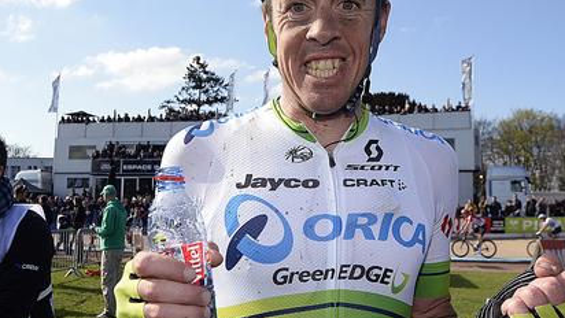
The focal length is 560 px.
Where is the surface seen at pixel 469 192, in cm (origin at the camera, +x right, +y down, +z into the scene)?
(1513, 272, 4382)

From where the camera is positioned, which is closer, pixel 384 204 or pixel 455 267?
pixel 384 204

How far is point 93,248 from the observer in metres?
22.4

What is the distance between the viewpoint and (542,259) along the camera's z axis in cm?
180

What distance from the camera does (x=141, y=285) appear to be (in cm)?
168

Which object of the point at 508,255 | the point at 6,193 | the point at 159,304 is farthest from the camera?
the point at 508,255

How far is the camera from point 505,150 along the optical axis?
6989cm

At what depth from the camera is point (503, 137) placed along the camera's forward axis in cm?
7015

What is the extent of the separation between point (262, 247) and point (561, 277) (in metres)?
1.06

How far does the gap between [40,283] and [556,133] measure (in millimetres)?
72978

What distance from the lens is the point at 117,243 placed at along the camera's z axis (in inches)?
459

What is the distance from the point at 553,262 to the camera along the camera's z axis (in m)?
1.80

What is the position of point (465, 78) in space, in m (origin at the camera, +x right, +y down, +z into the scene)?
(16.08, -7.05, 47.35)

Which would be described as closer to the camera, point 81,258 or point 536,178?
point 81,258

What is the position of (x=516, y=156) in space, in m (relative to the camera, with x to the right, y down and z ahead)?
(30.26, -0.24, 69.49)

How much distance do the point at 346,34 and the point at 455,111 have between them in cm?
4453

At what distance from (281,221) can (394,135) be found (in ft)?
2.39

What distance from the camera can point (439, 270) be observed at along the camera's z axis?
2355 millimetres

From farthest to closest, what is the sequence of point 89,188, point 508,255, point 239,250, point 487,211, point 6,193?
point 89,188, point 487,211, point 508,255, point 6,193, point 239,250

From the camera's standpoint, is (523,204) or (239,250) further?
(523,204)

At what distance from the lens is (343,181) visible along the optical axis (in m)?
2.28

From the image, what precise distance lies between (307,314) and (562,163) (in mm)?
73013

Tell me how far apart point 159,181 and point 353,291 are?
2.77 feet
